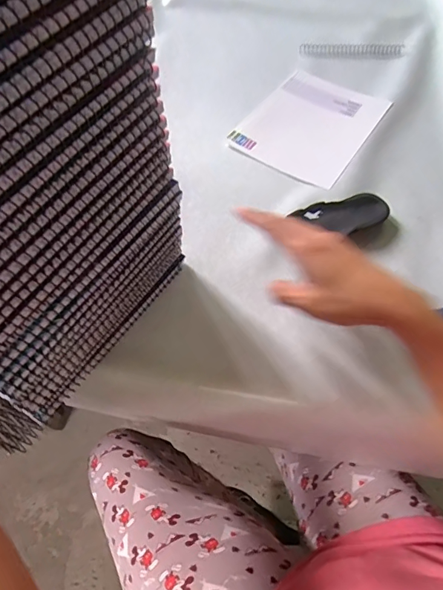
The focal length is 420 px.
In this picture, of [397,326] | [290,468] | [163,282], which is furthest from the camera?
[290,468]

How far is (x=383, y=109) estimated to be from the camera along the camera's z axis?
557 millimetres

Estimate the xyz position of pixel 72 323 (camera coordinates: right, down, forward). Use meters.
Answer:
(-0.104, 0.020, 0.296)

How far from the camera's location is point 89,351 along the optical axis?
1.125 feet

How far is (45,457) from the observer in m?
1.06

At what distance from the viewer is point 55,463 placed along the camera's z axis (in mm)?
1066

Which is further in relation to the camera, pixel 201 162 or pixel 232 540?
pixel 201 162

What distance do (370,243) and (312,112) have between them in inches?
8.49

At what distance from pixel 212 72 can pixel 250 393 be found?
477mm

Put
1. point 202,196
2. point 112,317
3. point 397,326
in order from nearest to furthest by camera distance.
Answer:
point 397,326 → point 112,317 → point 202,196

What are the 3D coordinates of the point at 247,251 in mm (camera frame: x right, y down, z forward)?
(27, -46, 439)

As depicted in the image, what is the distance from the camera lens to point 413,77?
0.60m

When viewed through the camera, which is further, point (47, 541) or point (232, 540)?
point (47, 541)

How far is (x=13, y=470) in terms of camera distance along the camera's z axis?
1024 mm

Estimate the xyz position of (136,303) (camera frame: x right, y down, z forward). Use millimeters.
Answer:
(-75, 7, 373)

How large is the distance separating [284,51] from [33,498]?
1.09 meters

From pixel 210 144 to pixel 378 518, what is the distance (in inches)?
18.38

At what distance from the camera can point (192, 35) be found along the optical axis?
65.5cm

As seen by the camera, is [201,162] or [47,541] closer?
[201,162]

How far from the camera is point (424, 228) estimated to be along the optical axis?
1.546 ft

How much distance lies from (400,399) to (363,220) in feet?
0.61

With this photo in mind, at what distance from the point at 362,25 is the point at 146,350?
2.060 ft

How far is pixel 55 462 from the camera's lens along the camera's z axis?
1.07 metres
